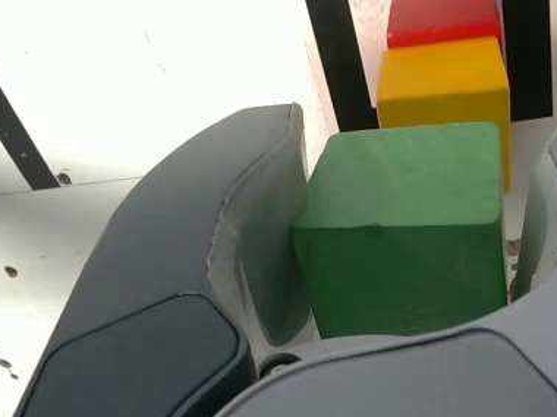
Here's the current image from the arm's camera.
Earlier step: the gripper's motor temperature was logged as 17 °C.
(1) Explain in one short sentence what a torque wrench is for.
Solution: A torque wrench tightens a bolt or nut to a set torque.
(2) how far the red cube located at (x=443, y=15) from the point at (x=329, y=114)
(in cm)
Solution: ~8.3 cm.
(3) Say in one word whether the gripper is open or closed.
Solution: Open
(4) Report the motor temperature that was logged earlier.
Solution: 17 °C
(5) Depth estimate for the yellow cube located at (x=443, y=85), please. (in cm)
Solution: ~17.3 cm.
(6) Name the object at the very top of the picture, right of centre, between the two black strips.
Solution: A red cube
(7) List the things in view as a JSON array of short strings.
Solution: ["green cube", "yellow cube", "red cube", "black strips", "white surface", "gripper fingers"]
